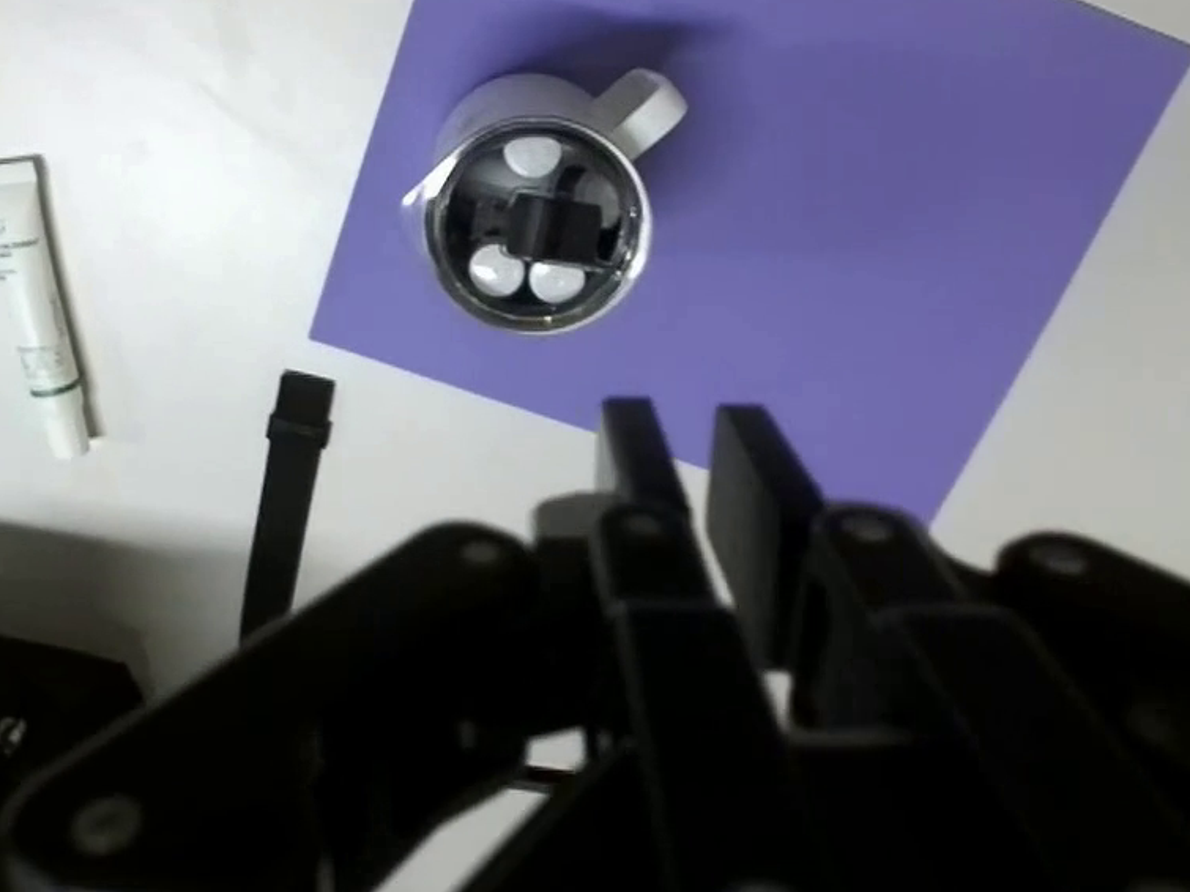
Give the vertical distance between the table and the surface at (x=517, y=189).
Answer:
It's 3.3 inches up.
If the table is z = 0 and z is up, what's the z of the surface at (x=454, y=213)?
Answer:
Its height is 3.3 inches.
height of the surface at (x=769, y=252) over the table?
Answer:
Its height is 0.0 inches.
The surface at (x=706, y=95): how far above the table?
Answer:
Its height is 0.0 inches.
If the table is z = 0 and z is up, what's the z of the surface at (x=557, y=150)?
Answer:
Its height is 3.6 inches.
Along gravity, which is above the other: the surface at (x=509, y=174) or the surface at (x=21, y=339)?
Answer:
The surface at (x=509, y=174) is higher.
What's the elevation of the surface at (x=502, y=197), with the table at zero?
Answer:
Its height is 3.1 inches.
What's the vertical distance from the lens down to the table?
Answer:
The camera is at 20.1 inches.
